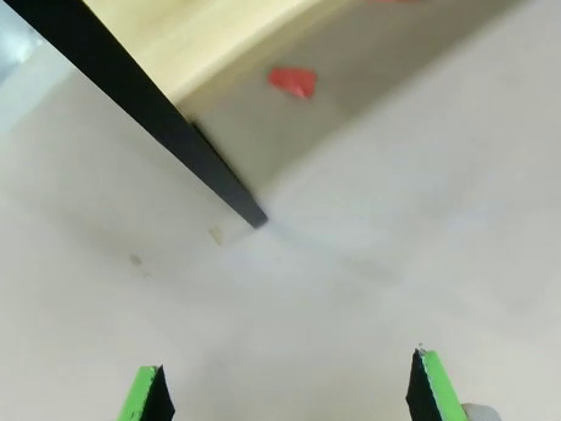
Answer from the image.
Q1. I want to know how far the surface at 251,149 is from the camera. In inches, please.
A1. 11.7 inches

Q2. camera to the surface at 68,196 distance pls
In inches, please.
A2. 12.2 inches

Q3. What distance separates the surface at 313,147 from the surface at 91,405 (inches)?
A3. 9.4 inches

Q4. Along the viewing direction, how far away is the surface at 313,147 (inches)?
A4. 11.5 inches

